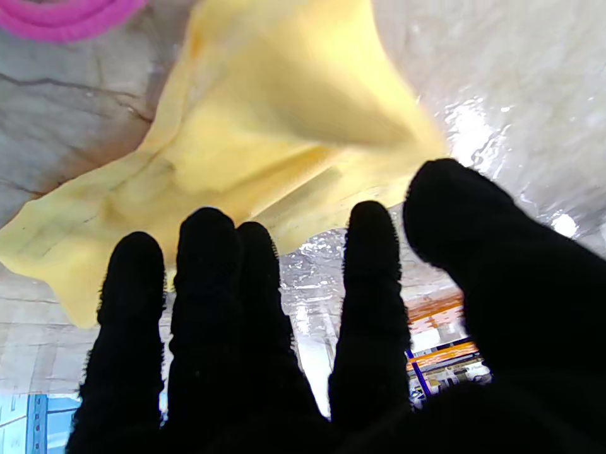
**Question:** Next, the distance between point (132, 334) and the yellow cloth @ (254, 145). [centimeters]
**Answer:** about 7.0 cm

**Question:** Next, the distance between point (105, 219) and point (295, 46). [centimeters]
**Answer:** about 9.7 cm

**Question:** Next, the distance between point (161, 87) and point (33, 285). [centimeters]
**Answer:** about 13.5 cm

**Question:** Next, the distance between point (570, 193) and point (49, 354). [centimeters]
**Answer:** about 38.1 cm

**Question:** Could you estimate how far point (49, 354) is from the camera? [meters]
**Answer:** about 0.247 m

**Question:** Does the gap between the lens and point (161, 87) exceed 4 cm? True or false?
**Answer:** true

